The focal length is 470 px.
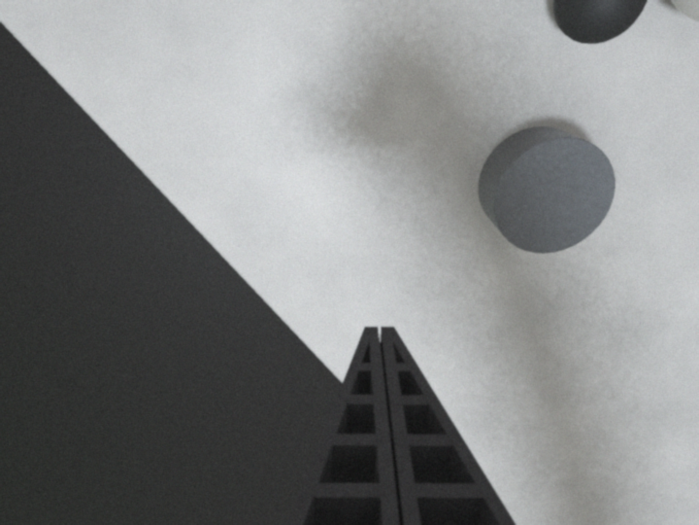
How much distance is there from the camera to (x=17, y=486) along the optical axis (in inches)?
59.49

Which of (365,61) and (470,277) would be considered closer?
(365,61)

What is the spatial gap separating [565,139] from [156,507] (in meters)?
1.764

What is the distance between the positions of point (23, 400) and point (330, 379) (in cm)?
88.8

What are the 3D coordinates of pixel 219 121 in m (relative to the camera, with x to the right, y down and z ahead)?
(-0.071, -0.077, 0.257)

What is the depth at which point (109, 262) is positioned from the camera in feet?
3.862

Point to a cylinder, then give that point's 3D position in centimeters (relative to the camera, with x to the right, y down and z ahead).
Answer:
[546, 189], at (10.3, -3.8, 24.6)

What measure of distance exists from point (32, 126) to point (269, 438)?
104.0cm

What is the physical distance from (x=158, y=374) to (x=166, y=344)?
0.360 ft

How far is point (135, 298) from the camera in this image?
4.018 feet

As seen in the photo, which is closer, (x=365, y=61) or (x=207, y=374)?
(x=365, y=61)

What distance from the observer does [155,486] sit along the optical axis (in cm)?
152.7

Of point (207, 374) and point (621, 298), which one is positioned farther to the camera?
point (207, 374)

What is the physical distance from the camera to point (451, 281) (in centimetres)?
30.4

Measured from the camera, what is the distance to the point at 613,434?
367mm

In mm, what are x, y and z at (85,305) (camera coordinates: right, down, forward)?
(-689, 113, 1230)

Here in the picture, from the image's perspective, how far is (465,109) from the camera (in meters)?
0.258

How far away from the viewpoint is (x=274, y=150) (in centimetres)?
26.5
